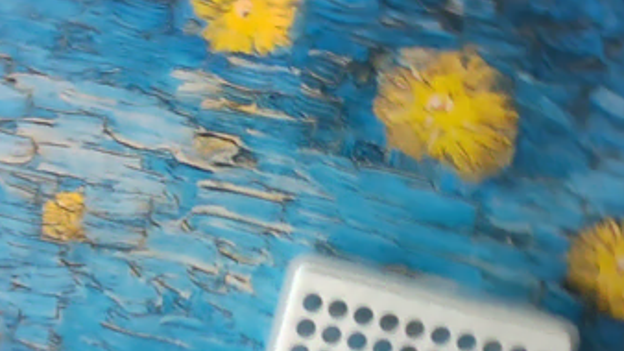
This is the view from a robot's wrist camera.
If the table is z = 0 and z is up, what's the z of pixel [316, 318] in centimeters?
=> about 5 centimeters
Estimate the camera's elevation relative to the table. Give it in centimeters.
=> about 39 centimeters
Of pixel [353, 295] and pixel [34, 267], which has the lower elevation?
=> pixel [34, 267]
